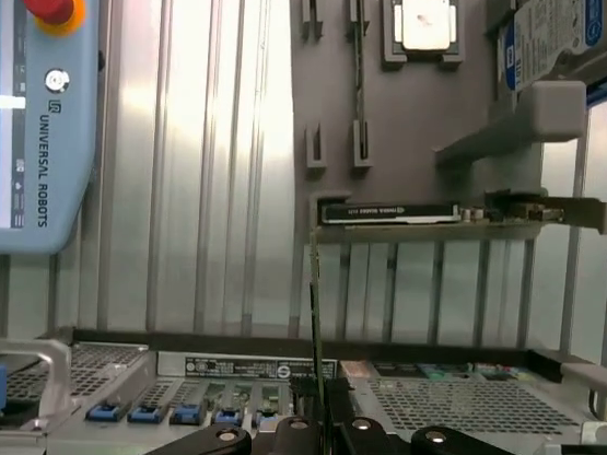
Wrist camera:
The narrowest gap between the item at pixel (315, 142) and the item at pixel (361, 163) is 2.0 cm.
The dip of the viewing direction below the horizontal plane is 86 deg.
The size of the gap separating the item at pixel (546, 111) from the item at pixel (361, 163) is 5.3 cm.
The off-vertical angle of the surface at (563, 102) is 88 deg.
